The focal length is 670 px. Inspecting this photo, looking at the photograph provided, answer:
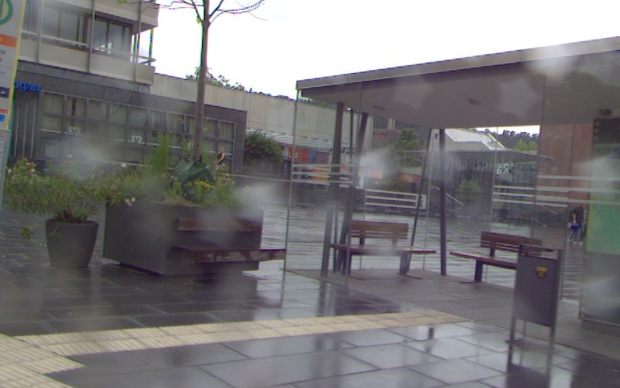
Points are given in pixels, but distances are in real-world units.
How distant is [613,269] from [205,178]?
5406 mm

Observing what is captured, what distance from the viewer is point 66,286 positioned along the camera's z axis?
8.84 meters

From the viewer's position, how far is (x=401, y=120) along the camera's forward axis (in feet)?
33.0

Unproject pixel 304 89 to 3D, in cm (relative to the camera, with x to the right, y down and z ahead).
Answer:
(-4, -151, 1019)

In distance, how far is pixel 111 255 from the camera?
9500mm

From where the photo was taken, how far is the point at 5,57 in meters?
7.40

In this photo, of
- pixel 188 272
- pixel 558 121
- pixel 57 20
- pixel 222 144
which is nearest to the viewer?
pixel 558 121

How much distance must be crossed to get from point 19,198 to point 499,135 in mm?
7148

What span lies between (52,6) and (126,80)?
5.03m

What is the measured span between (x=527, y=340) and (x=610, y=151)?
2375 mm

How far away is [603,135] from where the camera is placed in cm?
720

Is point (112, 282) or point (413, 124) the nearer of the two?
point (112, 282)

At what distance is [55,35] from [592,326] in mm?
43470

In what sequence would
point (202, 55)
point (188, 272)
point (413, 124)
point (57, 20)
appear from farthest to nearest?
point (57, 20), point (413, 124), point (202, 55), point (188, 272)

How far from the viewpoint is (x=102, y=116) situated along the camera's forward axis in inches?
1396

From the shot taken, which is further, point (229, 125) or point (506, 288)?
point (229, 125)

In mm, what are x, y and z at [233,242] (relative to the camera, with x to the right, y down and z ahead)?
(-989, 631, 9226)

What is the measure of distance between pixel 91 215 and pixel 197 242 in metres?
1.47

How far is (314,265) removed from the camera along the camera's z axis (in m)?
11.2

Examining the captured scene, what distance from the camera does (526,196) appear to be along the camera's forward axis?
33.9 feet

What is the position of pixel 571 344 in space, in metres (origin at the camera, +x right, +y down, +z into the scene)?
(2.58, 1.43, 6.26)

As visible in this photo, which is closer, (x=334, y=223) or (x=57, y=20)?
(x=334, y=223)

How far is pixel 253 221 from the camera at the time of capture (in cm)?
945
